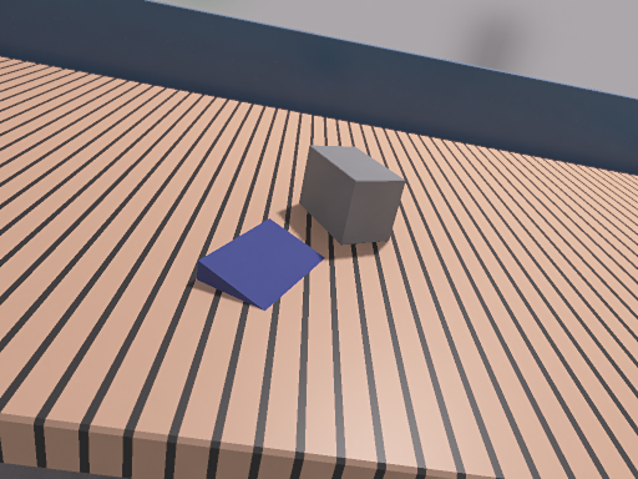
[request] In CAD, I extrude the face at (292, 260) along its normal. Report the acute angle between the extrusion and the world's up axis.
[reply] 15 degrees
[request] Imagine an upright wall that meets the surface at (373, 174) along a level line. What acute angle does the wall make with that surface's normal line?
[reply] 1 degree
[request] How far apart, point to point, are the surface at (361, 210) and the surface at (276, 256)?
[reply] 83 millimetres
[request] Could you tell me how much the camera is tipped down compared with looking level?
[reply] 26 degrees
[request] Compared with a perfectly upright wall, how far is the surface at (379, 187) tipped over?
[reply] 1 degree
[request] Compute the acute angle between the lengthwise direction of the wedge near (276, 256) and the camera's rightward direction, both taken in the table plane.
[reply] 64 degrees
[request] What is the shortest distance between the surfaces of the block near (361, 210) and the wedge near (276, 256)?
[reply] 28 millimetres
